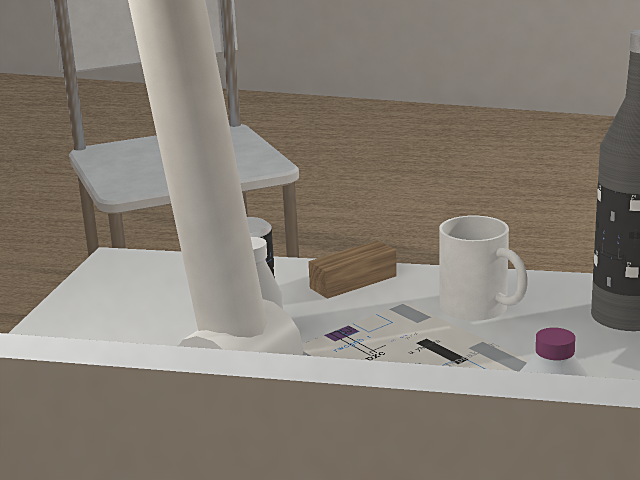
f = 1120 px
Can you estimate how long the block @ [352, 269] is? Answer in feet.
0.3
How broad is the mug @ [477, 268]? Answer in feet.
0.3
Where along the depth axis is the mug @ [477, 268], counting from the camera? Answer in feet.
3.8
Planning a pinch grasp: is the block @ [352, 269] narrower than the 0.2 ft finger gap?
Yes.
